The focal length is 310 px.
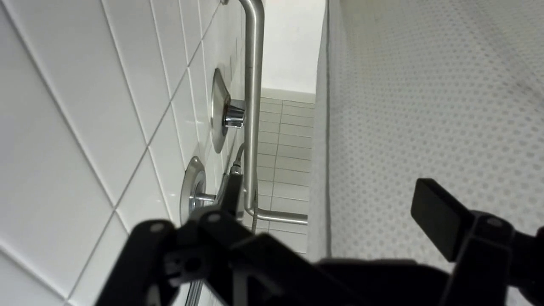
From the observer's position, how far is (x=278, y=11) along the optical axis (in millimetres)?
1470

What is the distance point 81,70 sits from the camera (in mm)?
207

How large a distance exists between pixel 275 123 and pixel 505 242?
4.925ft

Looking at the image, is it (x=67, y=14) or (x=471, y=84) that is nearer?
(x=67, y=14)

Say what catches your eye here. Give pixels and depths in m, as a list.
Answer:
- round steel plate (188, 187): 0.492 m
- bent brushed-steel grab bar (254, 85): 0.726 m

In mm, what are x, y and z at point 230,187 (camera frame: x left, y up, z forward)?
(19, -15, 139)

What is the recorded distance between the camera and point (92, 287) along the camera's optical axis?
0.256m

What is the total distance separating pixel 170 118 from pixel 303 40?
51.22 inches

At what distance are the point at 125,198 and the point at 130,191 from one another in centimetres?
1.0

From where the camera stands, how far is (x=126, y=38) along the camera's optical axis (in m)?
0.258

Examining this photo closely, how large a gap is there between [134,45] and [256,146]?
2.169 feet

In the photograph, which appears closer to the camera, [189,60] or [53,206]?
[53,206]

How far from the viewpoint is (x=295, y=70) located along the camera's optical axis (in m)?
1.675

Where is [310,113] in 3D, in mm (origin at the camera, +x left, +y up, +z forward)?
(-205, 214, 1678)

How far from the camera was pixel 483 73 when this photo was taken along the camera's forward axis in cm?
24.7

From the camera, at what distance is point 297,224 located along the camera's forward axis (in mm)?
1287

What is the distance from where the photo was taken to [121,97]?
263 mm

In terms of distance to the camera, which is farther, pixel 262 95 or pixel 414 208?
pixel 262 95
